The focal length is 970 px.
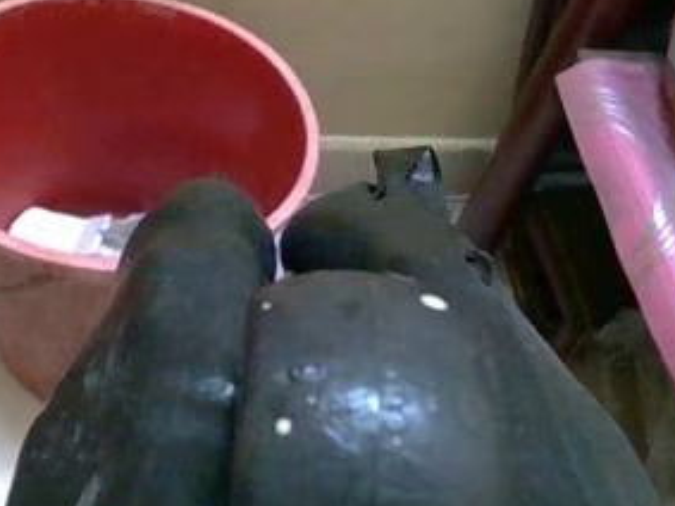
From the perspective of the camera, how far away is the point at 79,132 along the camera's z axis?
0.861m

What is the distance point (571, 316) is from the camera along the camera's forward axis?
0.878 meters

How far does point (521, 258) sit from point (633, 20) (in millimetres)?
299

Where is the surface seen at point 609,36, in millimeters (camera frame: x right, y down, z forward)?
(195, -157, 718)

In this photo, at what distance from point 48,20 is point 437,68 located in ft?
1.179

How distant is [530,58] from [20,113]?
0.438 meters

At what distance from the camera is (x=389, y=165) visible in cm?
10.7

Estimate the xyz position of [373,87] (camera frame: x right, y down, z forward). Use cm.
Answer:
(3.3, -15.8, 91.9)

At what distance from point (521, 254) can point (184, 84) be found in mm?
360

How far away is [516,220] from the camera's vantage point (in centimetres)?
91.7

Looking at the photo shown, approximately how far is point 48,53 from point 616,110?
1.471 ft

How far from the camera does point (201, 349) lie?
0.212 ft

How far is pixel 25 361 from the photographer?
0.801 m

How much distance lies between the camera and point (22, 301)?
0.699 meters

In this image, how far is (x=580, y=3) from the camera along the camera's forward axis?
0.717 metres

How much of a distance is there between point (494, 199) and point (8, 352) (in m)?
0.446

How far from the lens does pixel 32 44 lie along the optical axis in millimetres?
771

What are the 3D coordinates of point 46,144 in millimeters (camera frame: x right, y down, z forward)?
(-264, -98, 855)
